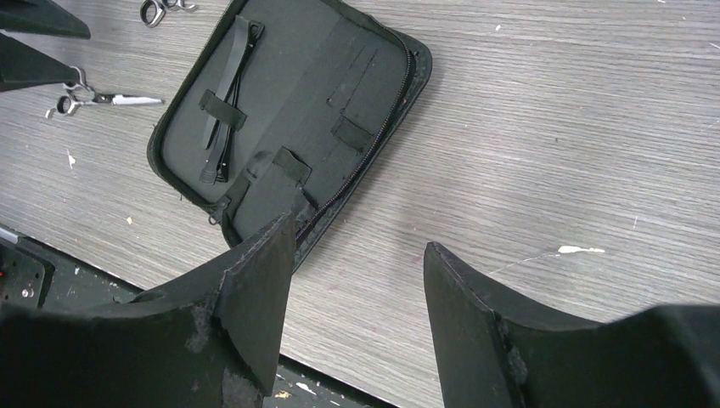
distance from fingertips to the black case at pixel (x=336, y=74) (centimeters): 18.6
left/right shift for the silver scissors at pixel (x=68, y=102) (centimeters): left 32.5
